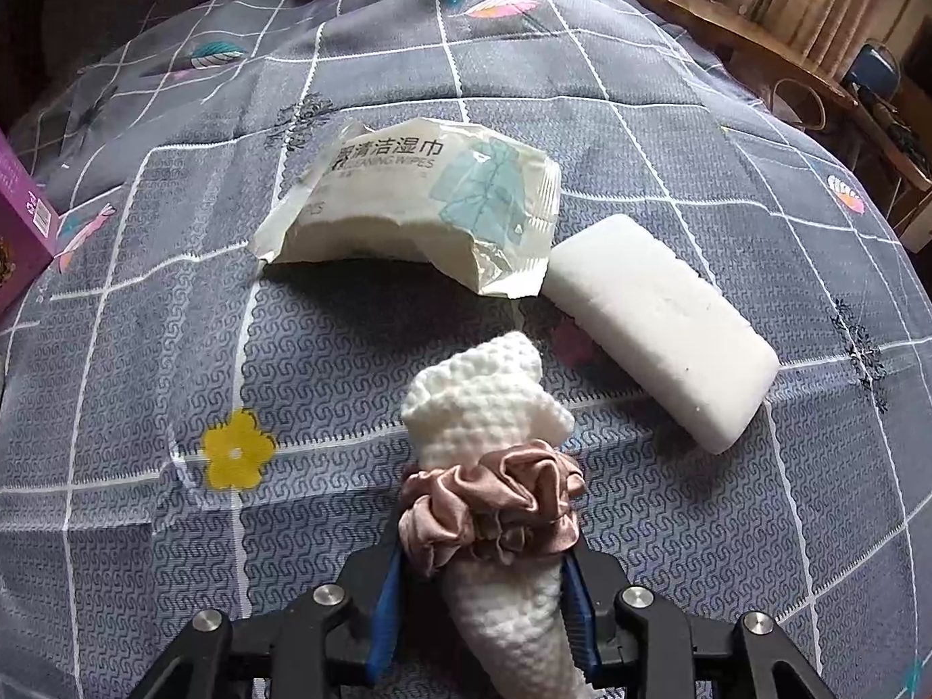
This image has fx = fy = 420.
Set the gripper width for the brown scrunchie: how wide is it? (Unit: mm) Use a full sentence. The brown scrunchie has a width of 26mm.
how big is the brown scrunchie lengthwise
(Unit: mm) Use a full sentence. End to end, the brown scrunchie spans about 47mm.
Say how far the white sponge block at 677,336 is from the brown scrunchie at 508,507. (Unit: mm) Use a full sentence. Between the white sponge block at 677,336 and the brown scrunchie at 508,507, the distance is 94mm.
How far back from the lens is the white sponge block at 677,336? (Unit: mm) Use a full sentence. From the lens, the white sponge block at 677,336 is about 138mm away.
